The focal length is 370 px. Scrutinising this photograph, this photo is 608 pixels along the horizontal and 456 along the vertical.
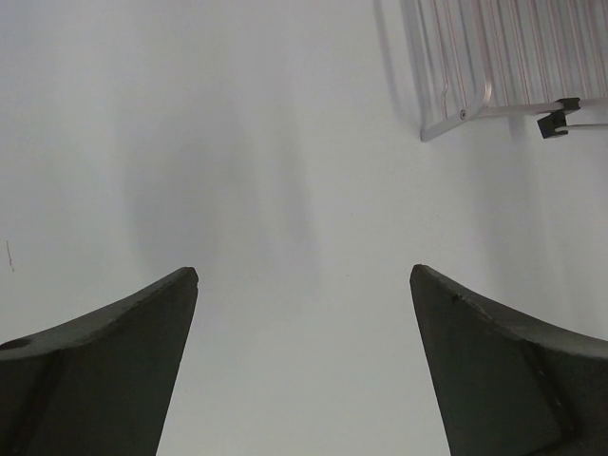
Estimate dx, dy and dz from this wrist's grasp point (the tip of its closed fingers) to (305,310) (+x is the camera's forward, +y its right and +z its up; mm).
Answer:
(190, 0, -55)

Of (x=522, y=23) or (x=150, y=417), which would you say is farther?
(x=522, y=23)

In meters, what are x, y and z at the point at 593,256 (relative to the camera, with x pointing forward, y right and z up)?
(0.412, 0.321, -0.029)

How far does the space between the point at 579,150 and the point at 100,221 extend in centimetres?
49.7

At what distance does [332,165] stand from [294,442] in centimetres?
25.5

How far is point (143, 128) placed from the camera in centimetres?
31.5

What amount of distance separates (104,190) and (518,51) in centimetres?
44.2

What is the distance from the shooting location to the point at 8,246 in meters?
0.290

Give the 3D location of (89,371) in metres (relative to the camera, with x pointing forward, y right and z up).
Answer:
(0.076, -0.045, -0.029)

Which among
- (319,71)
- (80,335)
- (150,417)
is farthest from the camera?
(319,71)

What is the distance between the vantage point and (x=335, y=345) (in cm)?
34.4

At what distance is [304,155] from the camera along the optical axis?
0.345 m

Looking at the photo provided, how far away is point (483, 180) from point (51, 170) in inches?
15.79

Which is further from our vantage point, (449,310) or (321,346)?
(321,346)

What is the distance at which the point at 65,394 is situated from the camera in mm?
69

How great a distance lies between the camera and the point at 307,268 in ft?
1.119

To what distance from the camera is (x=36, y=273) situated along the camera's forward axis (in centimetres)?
29.3

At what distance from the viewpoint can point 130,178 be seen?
311 millimetres

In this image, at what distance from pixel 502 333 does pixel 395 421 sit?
31.8 cm

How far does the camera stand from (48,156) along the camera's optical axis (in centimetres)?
29.9

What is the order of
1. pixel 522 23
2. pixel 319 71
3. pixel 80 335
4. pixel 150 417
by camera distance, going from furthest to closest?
pixel 522 23 → pixel 319 71 → pixel 150 417 → pixel 80 335

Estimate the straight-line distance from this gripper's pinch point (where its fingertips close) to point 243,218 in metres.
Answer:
0.192

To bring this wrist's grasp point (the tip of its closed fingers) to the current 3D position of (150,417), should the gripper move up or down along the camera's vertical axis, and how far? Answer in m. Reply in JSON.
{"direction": "down", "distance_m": 0.036}

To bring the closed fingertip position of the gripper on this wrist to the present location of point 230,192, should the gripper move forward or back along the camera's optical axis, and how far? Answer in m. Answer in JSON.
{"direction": "forward", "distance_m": 0.180}

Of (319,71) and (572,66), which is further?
(572,66)

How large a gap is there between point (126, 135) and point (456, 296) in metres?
0.301

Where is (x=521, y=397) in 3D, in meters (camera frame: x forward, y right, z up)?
(0.073, 0.043, -0.033)
